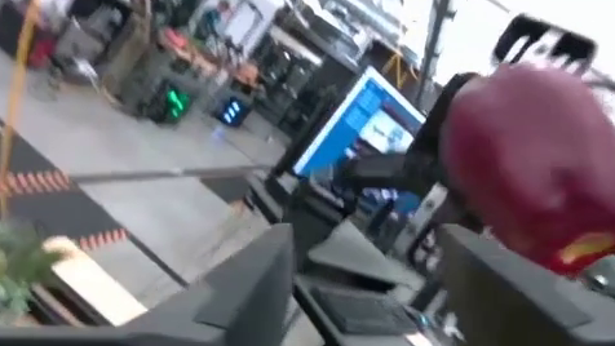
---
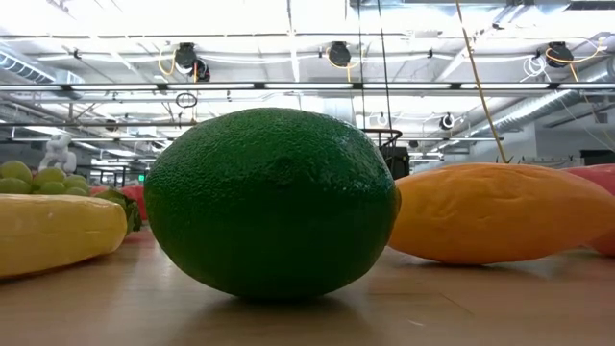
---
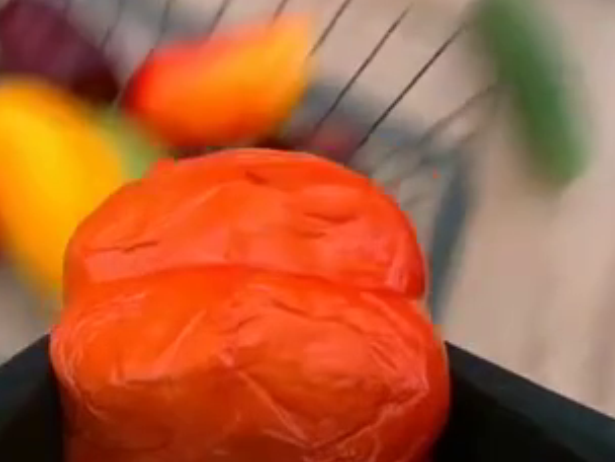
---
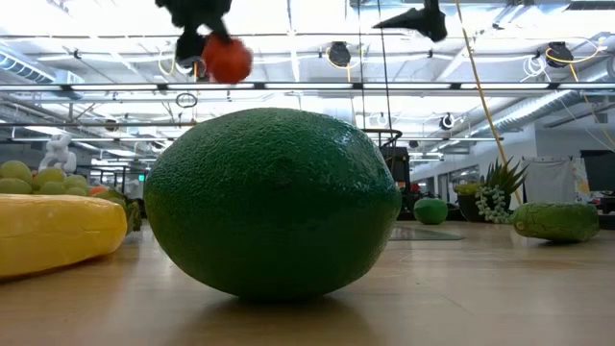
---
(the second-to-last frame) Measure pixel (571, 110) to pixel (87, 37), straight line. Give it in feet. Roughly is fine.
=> 1 ft
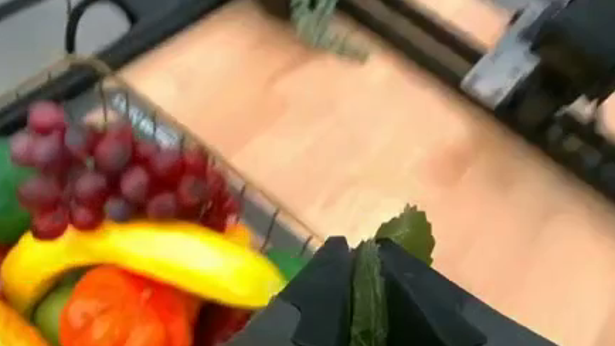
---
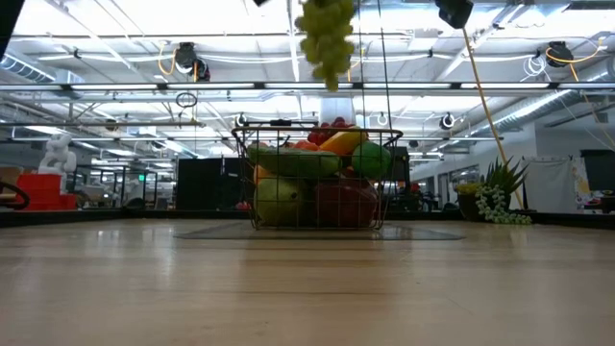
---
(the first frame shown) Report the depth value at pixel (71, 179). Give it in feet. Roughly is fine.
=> 9 ft
